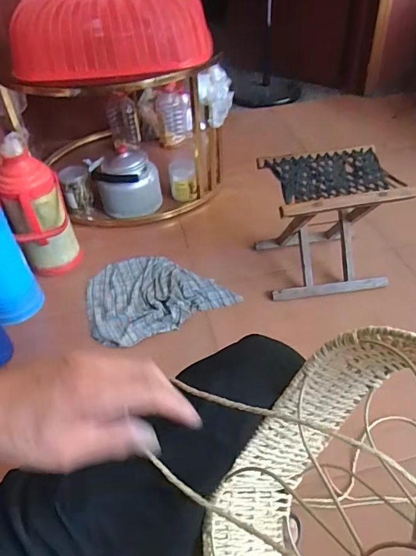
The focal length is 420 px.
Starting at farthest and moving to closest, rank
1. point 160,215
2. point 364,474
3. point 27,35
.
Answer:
1. point 160,215
2. point 27,35
3. point 364,474

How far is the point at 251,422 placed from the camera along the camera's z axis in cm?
36.7

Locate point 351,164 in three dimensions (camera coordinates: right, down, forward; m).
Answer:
(0.367, -0.288, 1.089)

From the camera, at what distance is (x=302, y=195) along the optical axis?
39.34 inches

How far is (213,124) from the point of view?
4.355ft

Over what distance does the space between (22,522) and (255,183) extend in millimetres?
1370

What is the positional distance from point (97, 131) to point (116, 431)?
67.72 inches

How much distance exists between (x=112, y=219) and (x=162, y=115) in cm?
63.3

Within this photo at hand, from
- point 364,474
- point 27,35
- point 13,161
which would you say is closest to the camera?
point 364,474

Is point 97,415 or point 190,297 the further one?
point 190,297

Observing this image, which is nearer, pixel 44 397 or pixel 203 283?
pixel 44 397

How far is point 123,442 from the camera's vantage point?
31.6cm

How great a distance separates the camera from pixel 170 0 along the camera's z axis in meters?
1.097

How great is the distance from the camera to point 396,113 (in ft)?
5.732

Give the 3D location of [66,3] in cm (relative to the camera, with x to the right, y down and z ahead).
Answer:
(-39.1, -75.7, 120.2)

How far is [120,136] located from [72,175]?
52.5 centimetres

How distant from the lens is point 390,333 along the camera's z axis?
31.4cm

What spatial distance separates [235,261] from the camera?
4.173 ft

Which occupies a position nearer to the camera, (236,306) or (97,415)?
(97,415)

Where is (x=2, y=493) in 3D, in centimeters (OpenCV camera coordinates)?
(-18.4, 19.3, 36.8)

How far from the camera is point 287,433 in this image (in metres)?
0.386

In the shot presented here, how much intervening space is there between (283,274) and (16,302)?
2.379 feet

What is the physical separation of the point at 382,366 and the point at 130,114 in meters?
1.581
